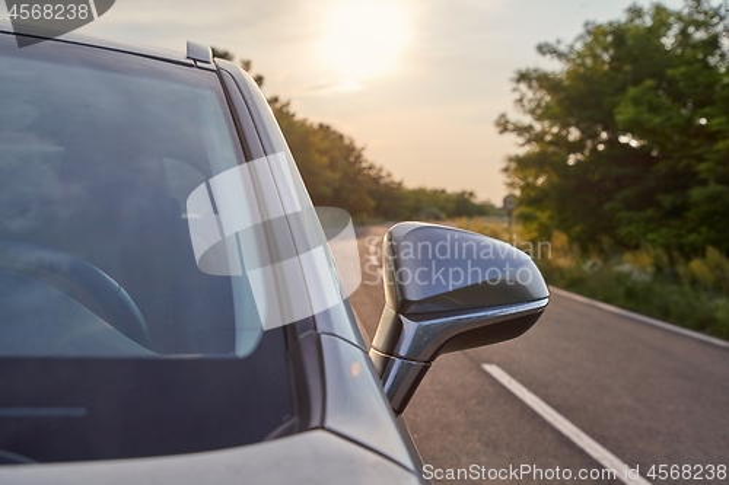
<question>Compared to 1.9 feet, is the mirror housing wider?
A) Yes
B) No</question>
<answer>B)</answer>
